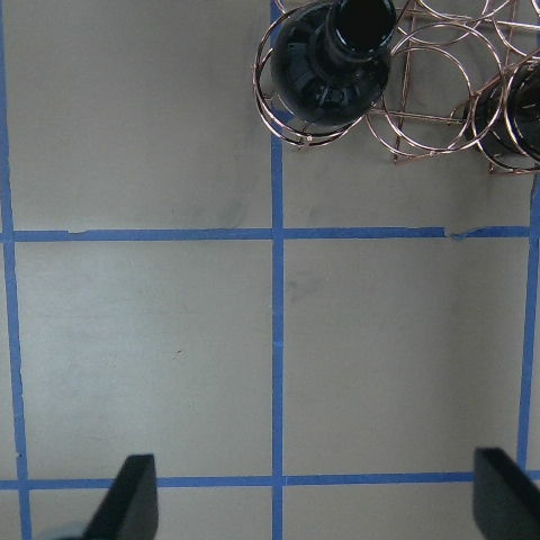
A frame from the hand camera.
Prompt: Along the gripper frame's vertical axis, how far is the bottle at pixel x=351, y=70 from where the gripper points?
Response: up by 14.8 cm

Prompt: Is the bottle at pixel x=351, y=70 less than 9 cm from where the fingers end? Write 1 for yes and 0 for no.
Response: 0

